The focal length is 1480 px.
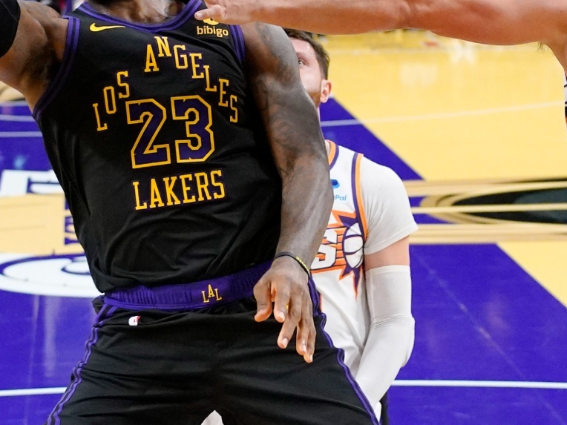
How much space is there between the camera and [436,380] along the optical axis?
7023 mm

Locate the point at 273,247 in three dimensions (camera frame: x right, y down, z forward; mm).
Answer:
(-25, 88, 3790)

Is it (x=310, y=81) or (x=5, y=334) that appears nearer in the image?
(x=310, y=81)

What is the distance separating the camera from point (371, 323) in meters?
4.16

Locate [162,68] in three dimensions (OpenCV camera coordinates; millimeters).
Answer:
(-306, -365, 3756)

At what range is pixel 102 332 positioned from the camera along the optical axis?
3.72m

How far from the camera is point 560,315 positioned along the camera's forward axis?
8.06 metres

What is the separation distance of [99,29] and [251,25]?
1.33 feet

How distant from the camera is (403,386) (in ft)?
22.8

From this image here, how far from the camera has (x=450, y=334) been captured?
780 cm

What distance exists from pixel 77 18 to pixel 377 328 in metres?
1.18

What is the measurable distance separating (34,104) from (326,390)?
3.34ft

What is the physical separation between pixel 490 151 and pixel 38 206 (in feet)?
13.5

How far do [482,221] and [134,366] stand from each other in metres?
7.04

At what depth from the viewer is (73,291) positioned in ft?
29.0

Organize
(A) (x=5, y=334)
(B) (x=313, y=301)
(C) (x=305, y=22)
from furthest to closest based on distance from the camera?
(A) (x=5, y=334) → (B) (x=313, y=301) → (C) (x=305, y=22)

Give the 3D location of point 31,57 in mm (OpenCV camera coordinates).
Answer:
(-619, -383, 3682)

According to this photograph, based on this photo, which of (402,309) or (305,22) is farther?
(402,309)

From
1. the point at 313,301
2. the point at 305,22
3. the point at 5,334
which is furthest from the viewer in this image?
the point at 5,334

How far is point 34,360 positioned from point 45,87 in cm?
395

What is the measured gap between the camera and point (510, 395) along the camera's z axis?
22.2 feet

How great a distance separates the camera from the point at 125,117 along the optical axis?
372 centimetres
